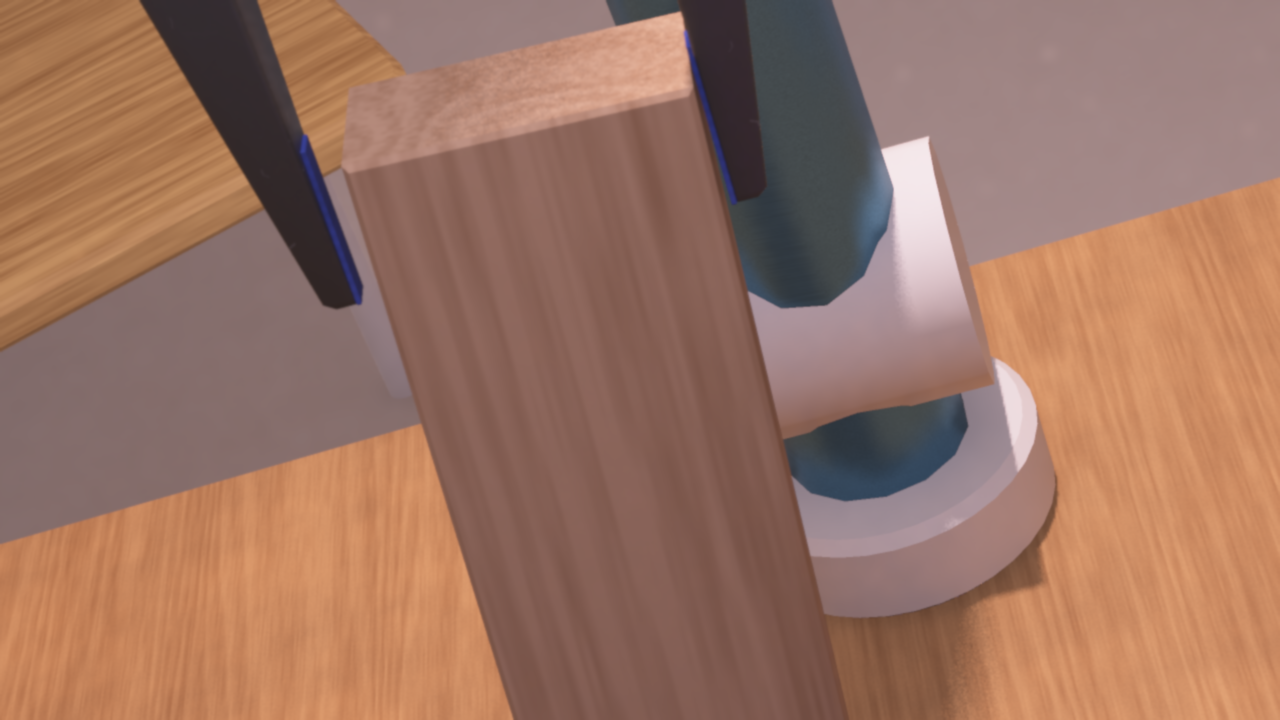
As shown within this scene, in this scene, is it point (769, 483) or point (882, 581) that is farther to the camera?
point (882, 581)

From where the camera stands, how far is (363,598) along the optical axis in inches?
40.26

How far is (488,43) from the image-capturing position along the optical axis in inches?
107.18

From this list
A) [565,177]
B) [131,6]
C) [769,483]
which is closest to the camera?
[565,177]

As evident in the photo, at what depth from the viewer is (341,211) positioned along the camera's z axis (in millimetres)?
2210

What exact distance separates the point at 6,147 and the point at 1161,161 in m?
0.91

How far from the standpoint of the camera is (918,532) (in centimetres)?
90.7

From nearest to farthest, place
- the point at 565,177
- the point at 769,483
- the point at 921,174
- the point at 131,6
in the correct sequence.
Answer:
the point at 565,177 → the point at 769,483 → the point at 921,174 → the point at 131,6

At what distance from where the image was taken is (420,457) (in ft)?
3.54

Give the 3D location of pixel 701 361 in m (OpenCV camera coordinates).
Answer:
(0.010, 0.000, 0.463)

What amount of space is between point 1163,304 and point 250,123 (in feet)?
2.02

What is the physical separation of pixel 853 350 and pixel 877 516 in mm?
67

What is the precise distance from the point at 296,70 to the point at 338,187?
0.80 meters

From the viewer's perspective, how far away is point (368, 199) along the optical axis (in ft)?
1.46

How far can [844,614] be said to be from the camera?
0.93 m

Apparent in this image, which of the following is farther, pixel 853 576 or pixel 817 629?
pixel 853 576

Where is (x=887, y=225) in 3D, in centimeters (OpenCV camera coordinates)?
(7.5, -4.1, 87.2)

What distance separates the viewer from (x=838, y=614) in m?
0.93

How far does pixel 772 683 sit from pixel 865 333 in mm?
387

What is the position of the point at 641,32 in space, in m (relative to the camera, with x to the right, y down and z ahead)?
(0.000, -0.053, 0.462)

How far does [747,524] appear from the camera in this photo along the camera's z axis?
479 mm

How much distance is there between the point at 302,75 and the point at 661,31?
1357 millimetres

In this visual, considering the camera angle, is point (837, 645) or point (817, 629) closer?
point (817, 629)
